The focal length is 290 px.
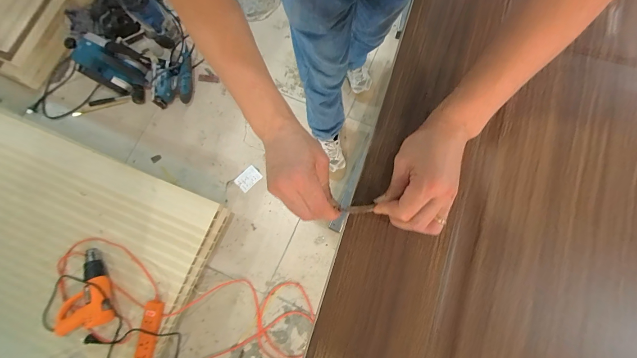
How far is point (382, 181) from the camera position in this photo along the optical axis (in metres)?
0.372

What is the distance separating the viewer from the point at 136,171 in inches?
47.40

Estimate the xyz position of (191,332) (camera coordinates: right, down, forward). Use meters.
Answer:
(-0.476, 0.576, 1.072)

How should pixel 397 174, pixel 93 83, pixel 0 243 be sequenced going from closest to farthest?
1. pixel 397 174
2. pixel 0 243
3. pixel 93 83

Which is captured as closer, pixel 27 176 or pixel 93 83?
pixel 27 176

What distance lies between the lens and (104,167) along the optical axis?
114.1 centimetres

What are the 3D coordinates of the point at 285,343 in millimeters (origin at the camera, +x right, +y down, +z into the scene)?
(-122, 609, 1056)

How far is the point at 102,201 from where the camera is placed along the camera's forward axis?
1.097m

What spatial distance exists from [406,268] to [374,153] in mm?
151

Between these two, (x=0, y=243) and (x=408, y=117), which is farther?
(x=0, y=243)

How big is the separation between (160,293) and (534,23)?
1.160m

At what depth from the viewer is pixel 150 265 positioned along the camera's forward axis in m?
1.003

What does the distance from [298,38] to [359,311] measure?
62.0cm

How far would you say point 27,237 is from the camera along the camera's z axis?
3.390 ft

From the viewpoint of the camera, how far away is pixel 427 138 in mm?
325

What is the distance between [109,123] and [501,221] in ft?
4.861

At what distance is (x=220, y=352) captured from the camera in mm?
1046

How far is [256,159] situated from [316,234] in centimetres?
41.5

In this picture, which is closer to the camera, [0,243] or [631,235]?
[631,235]

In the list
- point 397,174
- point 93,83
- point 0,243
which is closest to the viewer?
point 397,174

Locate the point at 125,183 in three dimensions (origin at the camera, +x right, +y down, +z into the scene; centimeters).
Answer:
(-78.6, 1.9, 116.5)

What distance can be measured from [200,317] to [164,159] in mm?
657

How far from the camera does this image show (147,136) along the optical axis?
1.251 meters
